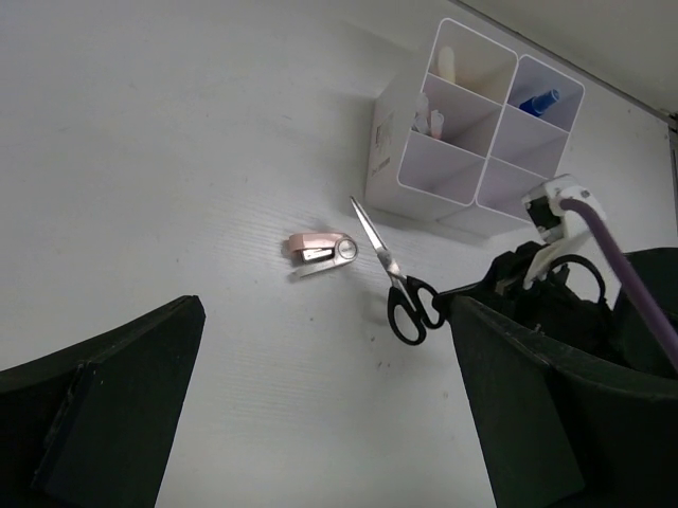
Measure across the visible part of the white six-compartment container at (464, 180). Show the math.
True span ≈ 18.9 cm
Edge pixels: (427, 220), (507, 49)
Span in the image = √((507 - 427)² + (220 - 49)²) = 189 px
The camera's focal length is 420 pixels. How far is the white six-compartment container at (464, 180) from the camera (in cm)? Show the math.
Depth = focal length × true span / span in the image = 420 × 18.9 / 189 = 42.0 cm
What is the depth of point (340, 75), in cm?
48.3
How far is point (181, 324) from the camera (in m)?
0.131
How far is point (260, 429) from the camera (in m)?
0.373
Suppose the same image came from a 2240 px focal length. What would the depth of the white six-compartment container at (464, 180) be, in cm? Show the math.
Depth = focal length × true span / span in the image = 2240 × 18.9 / 189 = 224.0 cm
